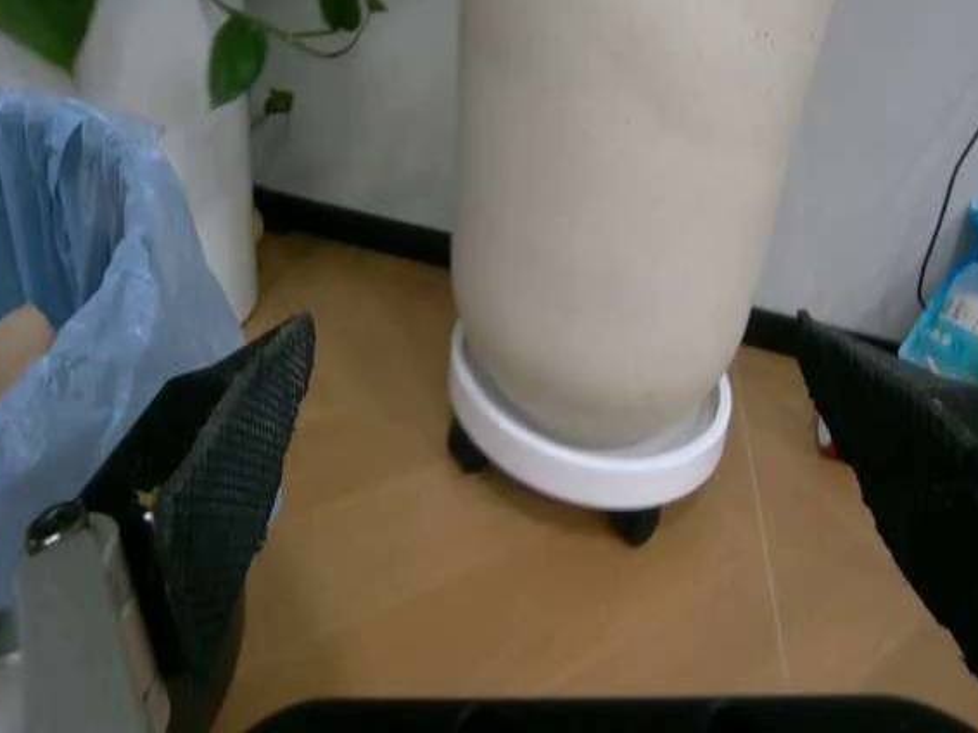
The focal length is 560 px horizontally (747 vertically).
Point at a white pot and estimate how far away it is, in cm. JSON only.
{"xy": [621, 187], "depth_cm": 51.3}
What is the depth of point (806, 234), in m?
1.00
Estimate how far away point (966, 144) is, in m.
0.90
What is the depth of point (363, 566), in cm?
64.3
